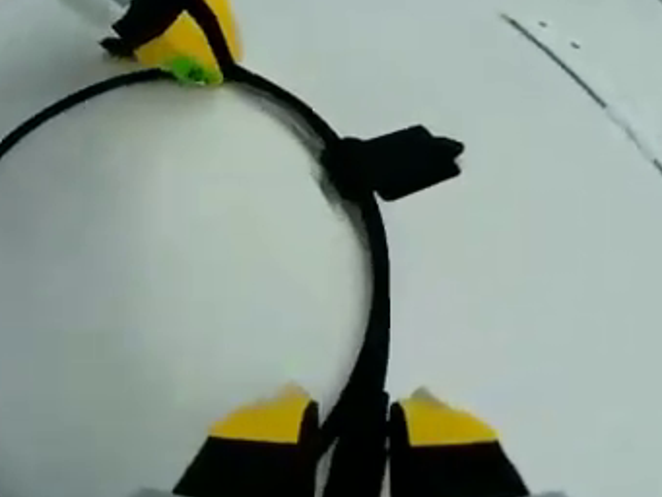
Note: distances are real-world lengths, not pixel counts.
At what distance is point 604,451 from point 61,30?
39.4 centimetres

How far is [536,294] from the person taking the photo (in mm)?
155

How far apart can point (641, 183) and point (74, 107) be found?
33.5 centimetres

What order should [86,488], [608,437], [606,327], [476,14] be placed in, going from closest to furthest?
[86,488] → [608,437] → [606,327] → [476,14]

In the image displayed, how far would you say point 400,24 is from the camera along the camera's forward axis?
246 mm

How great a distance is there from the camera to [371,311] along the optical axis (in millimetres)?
143

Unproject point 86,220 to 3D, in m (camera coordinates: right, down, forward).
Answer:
(-0.102, -0.009, 0.149)

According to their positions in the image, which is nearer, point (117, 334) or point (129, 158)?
point (117, 334)

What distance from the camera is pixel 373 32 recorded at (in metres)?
0.236

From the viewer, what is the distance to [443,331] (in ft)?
0.473

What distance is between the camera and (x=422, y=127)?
195 millimetres

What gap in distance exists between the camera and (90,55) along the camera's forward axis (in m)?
0.200

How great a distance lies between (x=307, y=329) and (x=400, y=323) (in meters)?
0.033

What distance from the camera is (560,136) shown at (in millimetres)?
208

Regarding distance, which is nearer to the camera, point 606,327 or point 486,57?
point 606,327

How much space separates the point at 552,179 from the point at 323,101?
126 millimetres

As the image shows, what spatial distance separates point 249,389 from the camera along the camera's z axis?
0.418 ft

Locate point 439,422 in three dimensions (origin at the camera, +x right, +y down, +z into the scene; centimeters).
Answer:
(2.5, 4.2, 8.8)

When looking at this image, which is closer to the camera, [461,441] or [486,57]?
[461,441]

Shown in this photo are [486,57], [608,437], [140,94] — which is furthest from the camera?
[486,57]

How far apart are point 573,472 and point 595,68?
299mm

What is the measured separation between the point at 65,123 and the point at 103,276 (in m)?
0.097

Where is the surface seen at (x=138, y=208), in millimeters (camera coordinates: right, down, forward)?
(-79, -15, 155)
